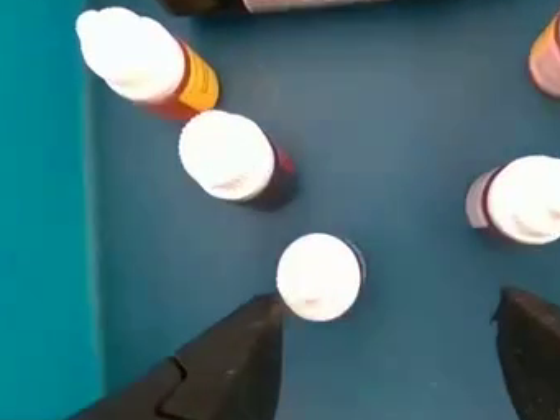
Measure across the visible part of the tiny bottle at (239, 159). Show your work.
Real span ≈ 1.8 cm
Opposite edges: (207, 192), (265, 134)
Apparent span = √((265 - 207)² + (192 - 134)²) = 82 px
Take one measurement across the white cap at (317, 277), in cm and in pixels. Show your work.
Real span ≈ 1.8 cm
Opposite edges: (299, 315), (338, 238)
Apparent span = √((338 - 299)² + (315 - 238)²) = 86 px
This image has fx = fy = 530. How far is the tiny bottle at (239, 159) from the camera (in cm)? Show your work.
Depth = focal length × real span / apparent span = 530 × 1.8 / 82 = 11.6 cm
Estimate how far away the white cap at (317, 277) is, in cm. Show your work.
Depth = focal length × real span / apparent span = 530 × 1.8 / 86 = 11.1 cm
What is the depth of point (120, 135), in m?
0.16
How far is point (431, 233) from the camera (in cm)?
15.2
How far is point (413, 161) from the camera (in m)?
0.15
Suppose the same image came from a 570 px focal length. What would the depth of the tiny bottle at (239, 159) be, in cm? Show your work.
Depth = focal length × real span / apparent span = 570 × 1.8 / 82 = 12.5 cm
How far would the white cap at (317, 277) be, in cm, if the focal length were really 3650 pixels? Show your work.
Depth = focal length × real span / apparent span = 3650 × 1.8 / 86 = 76.4 cm
